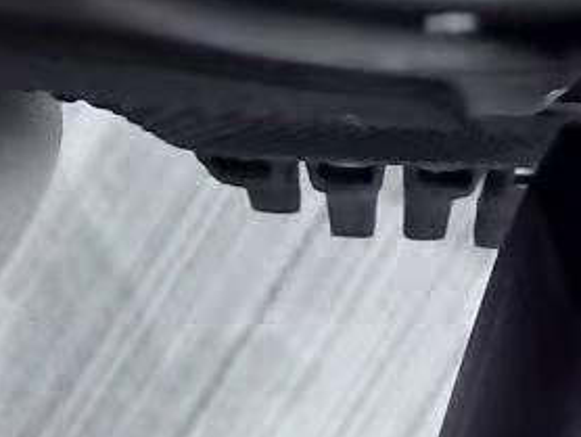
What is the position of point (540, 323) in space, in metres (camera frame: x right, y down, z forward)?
(0.021, 0.008, 0.049)

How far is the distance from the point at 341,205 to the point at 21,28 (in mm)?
80

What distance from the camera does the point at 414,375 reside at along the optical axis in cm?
66.1

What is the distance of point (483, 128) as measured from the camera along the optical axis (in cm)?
8.2

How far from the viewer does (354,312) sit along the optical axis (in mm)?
643

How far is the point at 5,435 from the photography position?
61.4 cm

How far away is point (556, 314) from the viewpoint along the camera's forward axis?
4.7 cm

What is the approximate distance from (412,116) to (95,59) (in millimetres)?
27

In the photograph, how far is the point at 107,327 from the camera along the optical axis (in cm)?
61.7

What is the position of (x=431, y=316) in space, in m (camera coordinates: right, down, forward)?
(0.150, 0.105, 0.656)

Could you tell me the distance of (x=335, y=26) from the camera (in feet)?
0.164

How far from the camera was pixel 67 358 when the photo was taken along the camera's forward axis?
616 mm

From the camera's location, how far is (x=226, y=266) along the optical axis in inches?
24.48

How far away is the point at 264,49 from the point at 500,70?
1.9cm

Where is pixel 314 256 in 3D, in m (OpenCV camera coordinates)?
(0.023, 0.038, 0.631)

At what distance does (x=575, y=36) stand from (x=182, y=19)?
0.030 m

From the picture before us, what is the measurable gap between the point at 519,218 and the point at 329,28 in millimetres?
24

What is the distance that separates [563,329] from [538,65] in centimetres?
2.1
